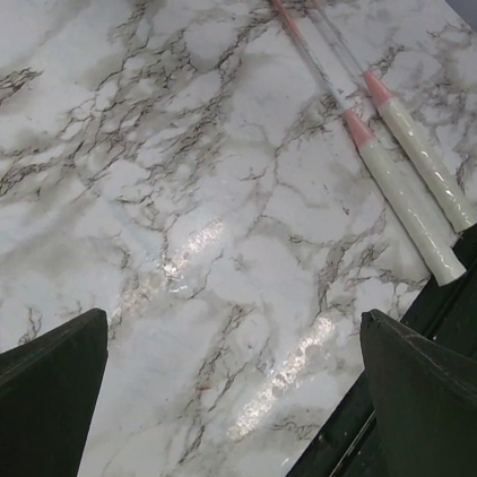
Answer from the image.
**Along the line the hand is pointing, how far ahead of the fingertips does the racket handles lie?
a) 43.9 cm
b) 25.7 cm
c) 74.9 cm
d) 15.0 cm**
b

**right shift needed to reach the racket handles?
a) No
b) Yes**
b

